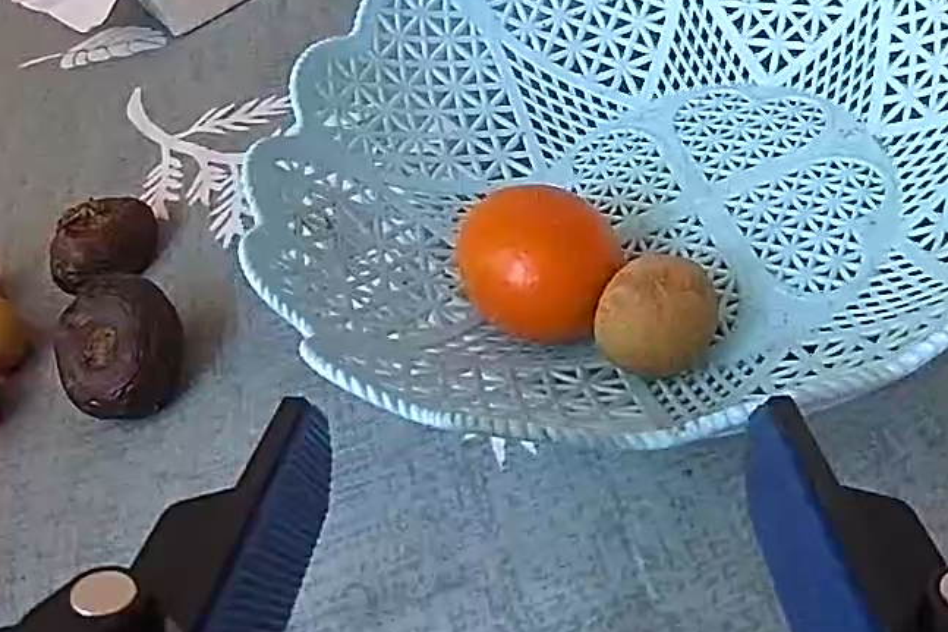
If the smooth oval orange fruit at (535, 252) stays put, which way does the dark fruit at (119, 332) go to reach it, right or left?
right
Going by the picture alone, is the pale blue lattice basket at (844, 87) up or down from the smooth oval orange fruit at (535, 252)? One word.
up
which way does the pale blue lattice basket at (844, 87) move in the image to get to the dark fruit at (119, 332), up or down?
down
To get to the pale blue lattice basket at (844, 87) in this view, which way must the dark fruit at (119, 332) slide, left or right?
right
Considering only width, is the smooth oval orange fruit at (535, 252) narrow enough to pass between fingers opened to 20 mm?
No
